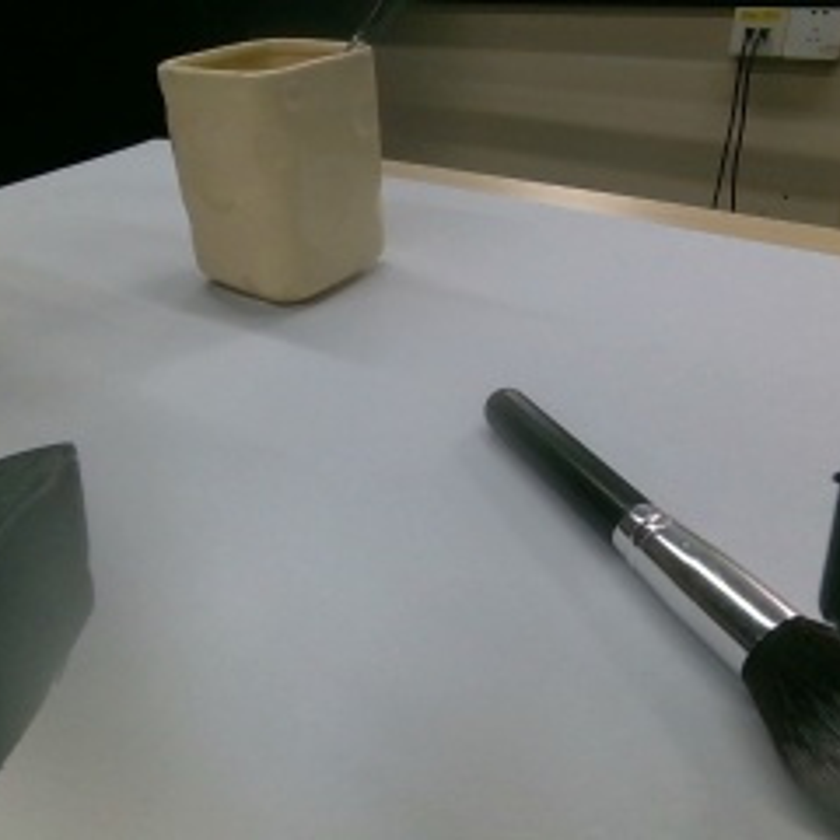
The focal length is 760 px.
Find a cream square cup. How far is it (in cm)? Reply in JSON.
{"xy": [267, 99], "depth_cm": 31.6}
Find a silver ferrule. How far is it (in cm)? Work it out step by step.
Position in the image: (722, 603)
Endpoints: (627, 513), (761, 636)
Size in the image = sqrt((761 - 627)**2 + (636 - 513)**2) = 182 px
Real size ~ 4.8 cm
Distance from the camera = focal length * real size / size in the image = 760 * 4.8 / 182 = 20.0 cm
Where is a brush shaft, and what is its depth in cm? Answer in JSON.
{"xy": [568, 463], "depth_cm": 23.7}
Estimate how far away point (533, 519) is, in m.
0.235
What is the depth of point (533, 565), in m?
0.219
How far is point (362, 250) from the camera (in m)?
0.386
